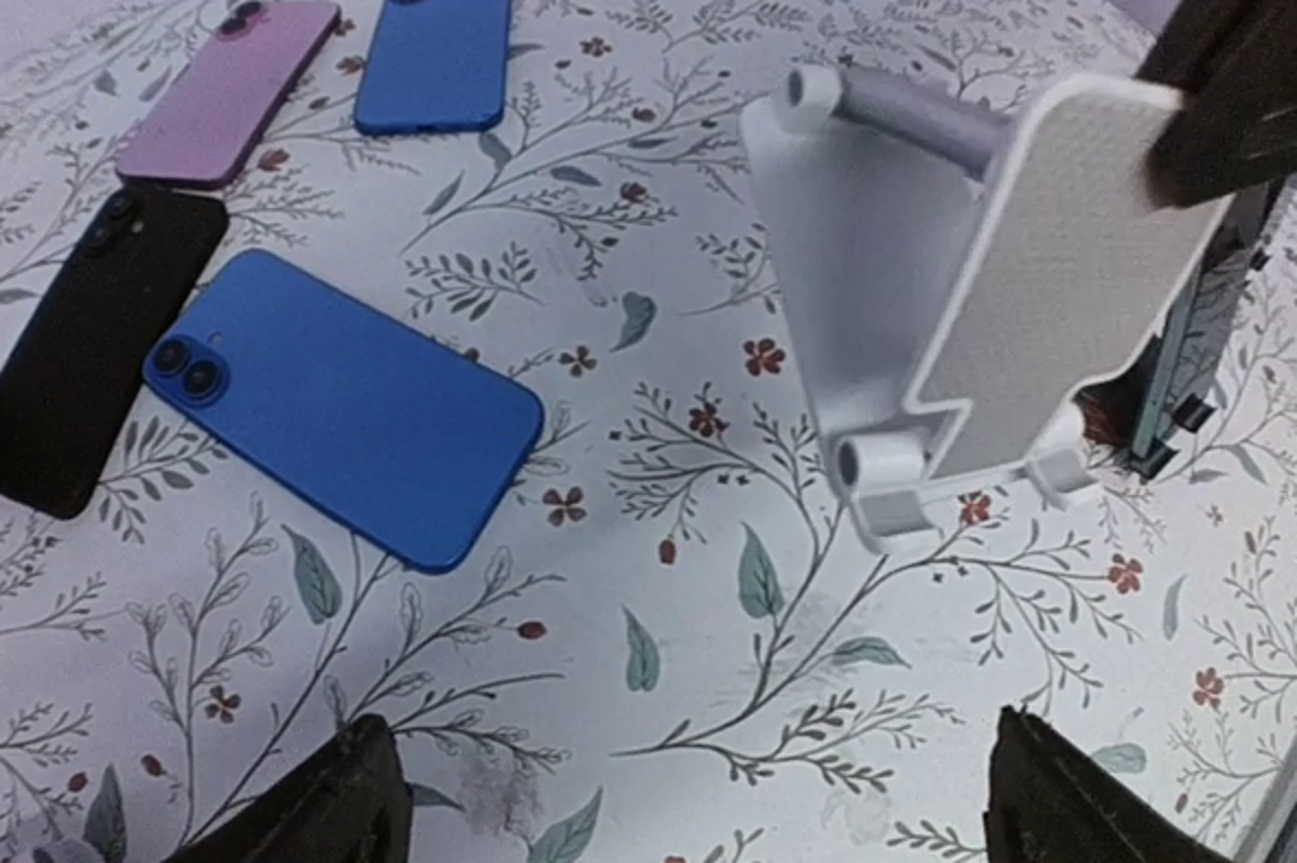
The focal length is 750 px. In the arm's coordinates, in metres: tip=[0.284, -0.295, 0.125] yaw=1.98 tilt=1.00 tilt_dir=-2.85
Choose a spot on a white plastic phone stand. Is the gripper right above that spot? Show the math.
White plastic phone stand: at (951, 314)
Going straight down, the gripper lands at: (624, 778)
Error right in the picture ≈ 0.039 m
Error up in the picture ≈ 0.068 m
Picture right, in the arm's axes = (cos(yaw), sin(yaw)) = (cos(1.98), sin(1.98)) = (-0.398, 0.917)
Picture up, in the arm's axes = (-sin(yaw), cos(yaw)) = (-0.917, -0.398)
Move = error right × picture right + error up × picture up = 0.039 × (-0.398, 0.917) + 0.068 × (-0.917, -0.398) = (-0.078, 0.009) m
New position = tip + move = (0.284, -0.295) + (-0.078, 0.009) = (0.206, -0.286) m
Distance to move = √((-0.078)² + 0.009²) = 0.079 m
Lined up (within 0.02 m)? 0.079 ≥ 0.02, so no
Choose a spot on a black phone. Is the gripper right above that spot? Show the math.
Black phone: at (71, 375)
Going straight down, the gripper lands at: (624, 778)
Error right in the picture ≈ -0.220 m
Error up in the picture ≈ 0.109 m
Picture right, in the arm's axes = (cos(yaw), sin(yaw)) = (cos(1.98), sin(1.98)) = (-0.398, 0.917)
Picture up, in the arm's axes = (-sin(yaw), cos(yaw)) = (-0.917, -0.398)
Move = error right × picture right + error up × picture up = -0.220 × (-0.398, 0.917) + 0.109 × (-0.917, -0.398) = (-0.012, -0.245) m
New position = tip + move = (0.284, -0.295) + (-0.012, -0.245) = (0.272, -0.540) m
Distance to move = √((-0.012)² + (-0.245)²) = 0.245 m
Lined up (within 0.02 m)? 0.245 ≥ 0.02, so no
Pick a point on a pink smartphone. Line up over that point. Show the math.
Pink smartphone: at (198, 139)
Going straight down, the gripper lands at: (624, 778)
Error right in the picture ≈ -0.215 m
Error up in the picture ≈ 0.238 m
Picture right, in the arm's axes = (cos(yaw), sin(yaw)) = (cos(1.98), sin(1.98)) = (-0.398, 0.917)
Picture up, in the arm's axes = (-sin(yaw), cos(yaw)) = (-0.917, -0.398)
Move = error right × picture right + error up × picture up = -0.215 × (-0.398, 0.917) + 0.238 × (-0.917, -0.398) = (-0.133, -0.292) m
New position = tip + move = (0.284, -0.295) + (-0.133, -0.292) = (0.151, -0.587) m
Distance to move = √((-0.133)² + (-0.292)²) = 0.321 m
Already lined up (within 0.02 m)? 0.321 ≥ 0.02, so no
